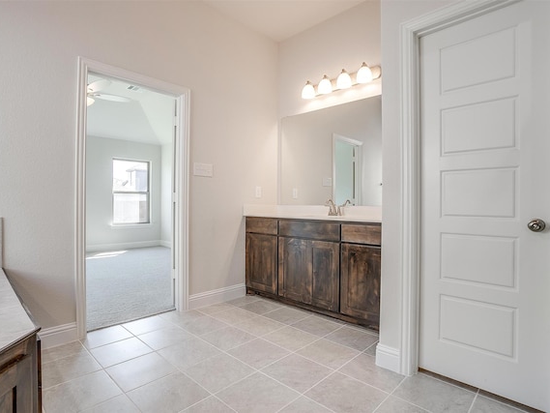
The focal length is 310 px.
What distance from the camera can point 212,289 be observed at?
3016mm

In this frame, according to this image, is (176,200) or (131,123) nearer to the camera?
(176,200)

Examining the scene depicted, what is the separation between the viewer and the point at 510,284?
1.58 meters

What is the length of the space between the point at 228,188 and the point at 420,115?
6.23 feet

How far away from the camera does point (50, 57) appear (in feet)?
6.68

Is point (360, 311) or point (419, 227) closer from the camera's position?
point (419, 227)

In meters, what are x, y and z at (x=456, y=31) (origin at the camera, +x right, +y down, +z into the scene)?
(0.99, -0.96, 1.74)

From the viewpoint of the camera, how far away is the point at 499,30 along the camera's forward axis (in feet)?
5.31

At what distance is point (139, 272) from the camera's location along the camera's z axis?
14.2 ft

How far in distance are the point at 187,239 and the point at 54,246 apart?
101 cm

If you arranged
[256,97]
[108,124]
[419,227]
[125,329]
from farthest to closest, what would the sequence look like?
[108,124], [256,97], [125,329], [419,227]

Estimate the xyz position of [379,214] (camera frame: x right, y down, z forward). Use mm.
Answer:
(957, 70, 2899)

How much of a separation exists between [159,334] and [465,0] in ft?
9.19

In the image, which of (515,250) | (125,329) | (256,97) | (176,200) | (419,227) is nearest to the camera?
(515,250)

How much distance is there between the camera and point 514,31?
158cm

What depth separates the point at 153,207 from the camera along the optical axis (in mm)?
7113

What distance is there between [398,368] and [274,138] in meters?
2.60

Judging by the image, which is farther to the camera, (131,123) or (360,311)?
(131,123)

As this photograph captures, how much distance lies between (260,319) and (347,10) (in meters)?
3.01

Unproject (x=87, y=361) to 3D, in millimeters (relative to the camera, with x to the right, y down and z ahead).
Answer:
(-1150, 947, 1872)

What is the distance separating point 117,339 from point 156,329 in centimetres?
28

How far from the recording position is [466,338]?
67.4 inches

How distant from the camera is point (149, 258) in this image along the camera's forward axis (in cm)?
542
